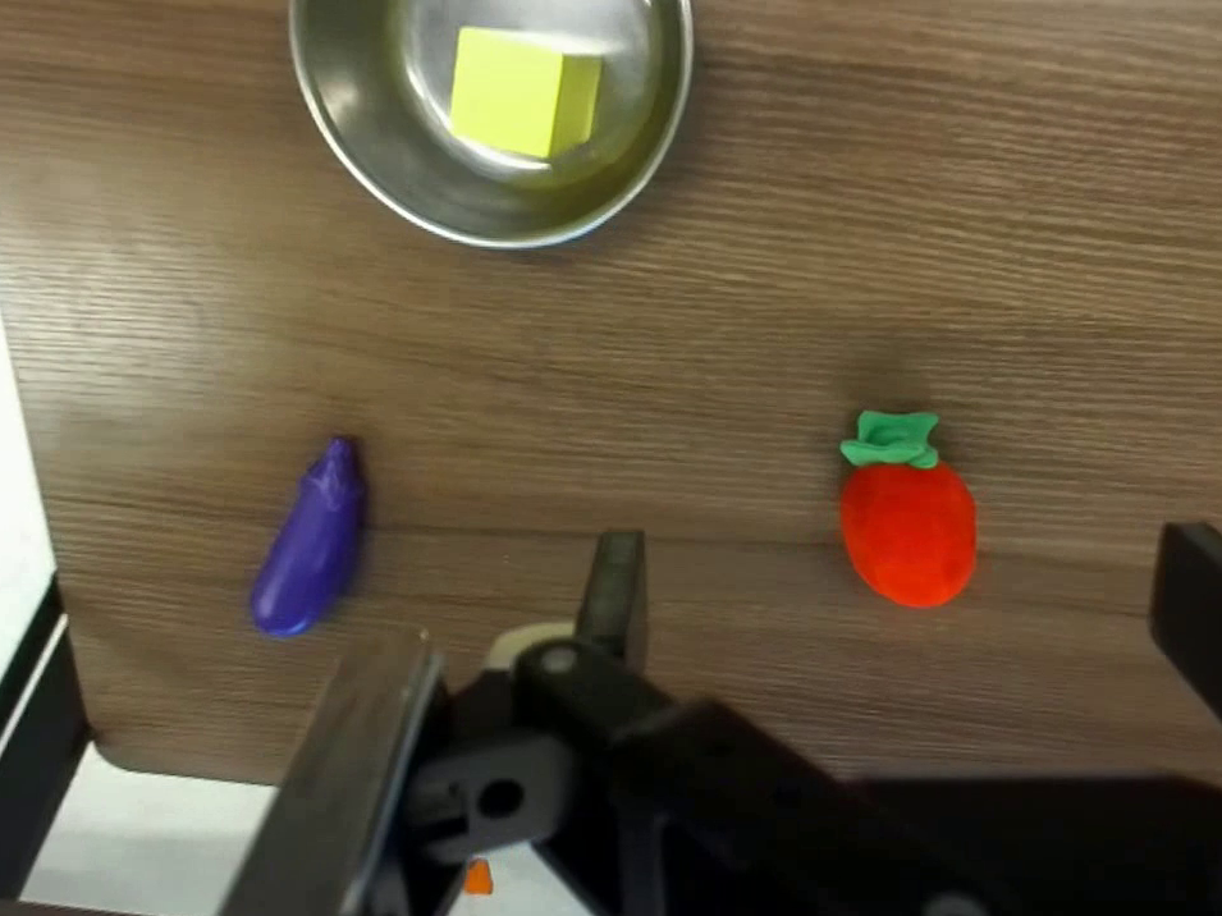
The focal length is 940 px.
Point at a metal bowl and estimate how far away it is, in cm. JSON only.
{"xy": [494, 200], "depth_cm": 32.1}
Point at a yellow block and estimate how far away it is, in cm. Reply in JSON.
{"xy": [522, 85], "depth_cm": 26.9}
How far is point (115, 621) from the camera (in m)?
0.430
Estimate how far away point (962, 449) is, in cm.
36.6
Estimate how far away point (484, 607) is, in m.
0.410
